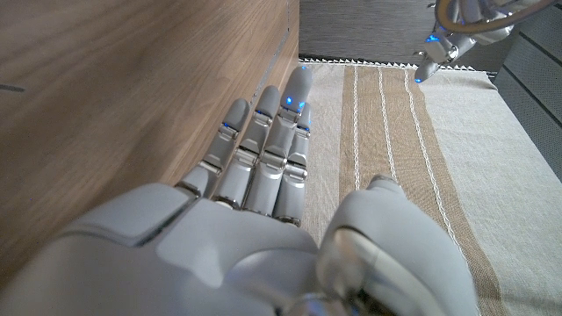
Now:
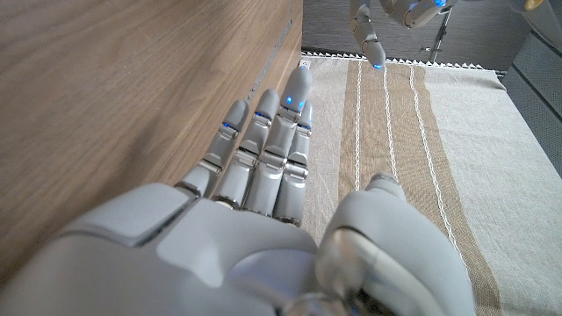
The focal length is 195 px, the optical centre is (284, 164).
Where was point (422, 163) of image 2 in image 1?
[420, 162]
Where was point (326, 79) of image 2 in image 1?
[323, 84]
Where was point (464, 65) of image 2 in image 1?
[456, 67]
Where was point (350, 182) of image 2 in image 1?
[350, 182]
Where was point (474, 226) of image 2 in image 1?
[472, 220]
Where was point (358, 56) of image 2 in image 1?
[354, 61]
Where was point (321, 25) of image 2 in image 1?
[317, 33]
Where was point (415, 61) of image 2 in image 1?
[409, 65]
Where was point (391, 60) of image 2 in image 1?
[385, 64]
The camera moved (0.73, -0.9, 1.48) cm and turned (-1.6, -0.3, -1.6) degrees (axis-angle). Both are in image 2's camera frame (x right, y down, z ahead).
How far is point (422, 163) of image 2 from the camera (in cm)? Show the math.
Match in image 1: (420, 162)
Lens distortion: small
Without the rotation = (420, 162) rotated by (1.6, 0.3, 1.6) degrees = (422, 160)
Parallax in y = 160 - 163 = -3 px, too small to triangulate
Depth by eye ≈ 58.4 cm
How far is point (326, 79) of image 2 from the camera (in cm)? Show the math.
Match in image 1: (323, 84)
Lens distortion: small, but non-square pixels can throw off triangulation
Depth by eye ≈ 84.8 cm
